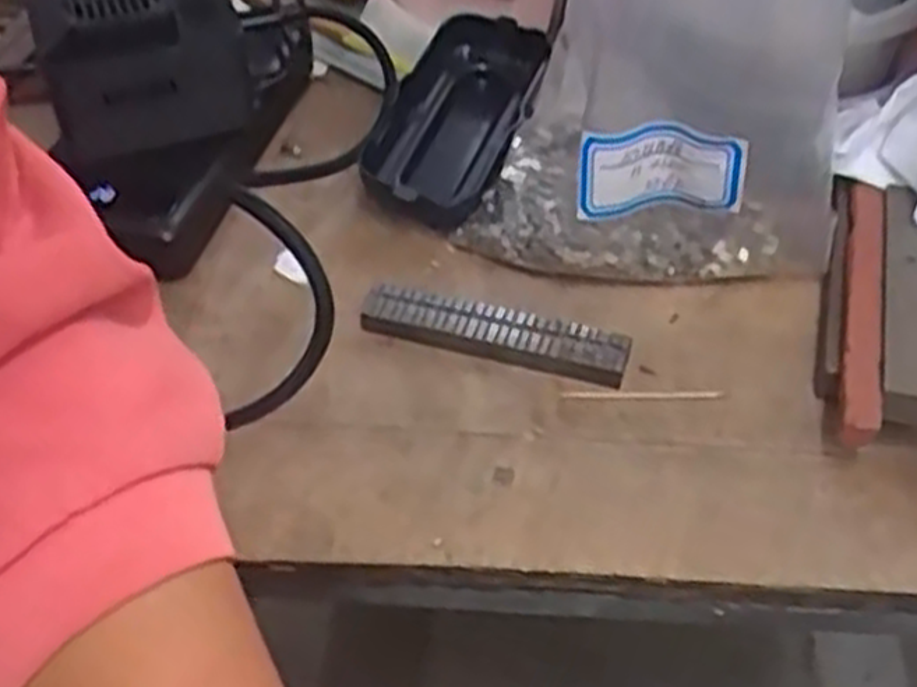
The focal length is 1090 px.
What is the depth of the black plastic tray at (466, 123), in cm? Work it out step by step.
Edge pixels: (510, 18), (404, 215)
Real span ≈ 9.5 cm
Span in the image = √((510 − 404)² + (215 − 18)²) = 224 px
Distance = focal length × real span ÷ span in the image = 1090 × 9.5 ÷ 224 = 46.2 cm
